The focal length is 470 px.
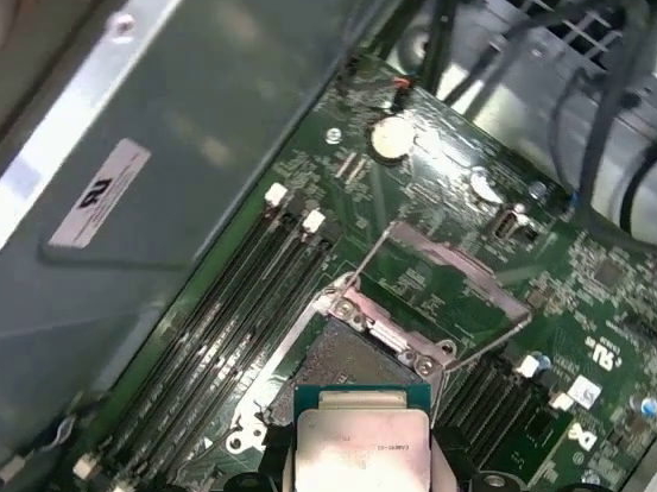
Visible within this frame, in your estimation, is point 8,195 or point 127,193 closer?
point 8,195

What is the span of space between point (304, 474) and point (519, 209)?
14.8cm

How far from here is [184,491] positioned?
0.10m

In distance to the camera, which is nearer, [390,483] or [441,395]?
[390,483]

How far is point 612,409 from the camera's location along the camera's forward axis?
22.0cm

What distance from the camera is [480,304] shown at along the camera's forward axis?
0.22 meters

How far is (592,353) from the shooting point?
0.727ft

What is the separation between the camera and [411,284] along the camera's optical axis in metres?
0.23

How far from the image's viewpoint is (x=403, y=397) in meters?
0.15

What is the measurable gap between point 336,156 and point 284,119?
31 mm

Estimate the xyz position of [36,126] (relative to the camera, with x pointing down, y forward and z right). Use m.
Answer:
(-0.020, 0.078, -0.048)

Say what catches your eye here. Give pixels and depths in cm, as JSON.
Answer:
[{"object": "open socket", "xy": [339, 358], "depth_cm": 21.9}, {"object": "cpu", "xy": [360, 467], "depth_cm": 14.1}]

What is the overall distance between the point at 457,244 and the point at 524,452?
98 millimetres

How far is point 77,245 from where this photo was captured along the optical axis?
12.1 cm

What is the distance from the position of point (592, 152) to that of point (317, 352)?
0.14 metres

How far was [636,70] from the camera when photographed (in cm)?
15.4

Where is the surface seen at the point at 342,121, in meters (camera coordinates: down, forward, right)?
(-0.060, 0.230, 0.007)
